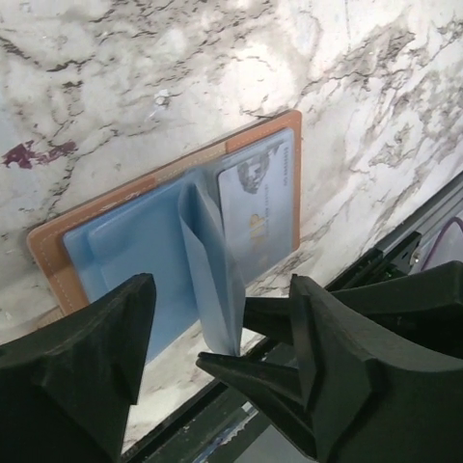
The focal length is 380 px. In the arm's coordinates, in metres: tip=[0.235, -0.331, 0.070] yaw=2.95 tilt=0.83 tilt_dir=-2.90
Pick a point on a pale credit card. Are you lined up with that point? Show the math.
Pale credit card: at (256, 187)
Going straight down, the gripper lands at: (150, 236)
Gap right in the image ≈ 0.067 m
Gap up in the image ≈ 0.005 m
Image right, in the arm's axes = (cos(yaw), sin(yaw)) = (cos(2.95), sin(2.95)) = (-0.982, 0.190)
Image up, in the arm's axes = (-sin(yaw), cos(yaw)) = (-0.190, -0.982)
Move = gap right · image right + gap up · image up = 0.067 · (-0.982, 0.190) + 0.005 · (-0.190, -0.982) = (-0.067, 0.008) m
Goal = tip + move = (0.235, -0.331) + (-0.067, 0.008) = (0.168, -0.323) m
Length of the move = √((-0.067)² + 0.008²) = 0.067 m
Lined up (within 0.02 m)? 0.067 ≥ 0.02, so no
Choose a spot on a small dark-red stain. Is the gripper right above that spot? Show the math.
Small dark-red stain: at (21, 154)
Going straight down, the gripper lands at: (150, 236)
Gap right in the image ≈ -0.042 m
Gap up in the image ≈ 0.050 m
Image right, in the arm's axes = (cos(yaw), sin(yaw)) = (cos(2.95), sin(2.95)) = (-0.982, 0.190)
Image up, in the arm's axes = (-sin(yaw), cos(yaw)) = (-0.190, -0.982)
Move = gap right · image right + gap up · image up = -0.042 · (-0.982, 0.190) + 0.050 · (-0.190, -0.982) = (0.032, -0.057) m
Goal = tip + move = (0.235, -0.331) + (0.032, -0.057) = (0.267, -0.388) m
Length of the move = √(0.032² + (-0.057)²) = 0.065 m
Lined up (within 0.02 m)? 0.065 ≥ 0.02, so no
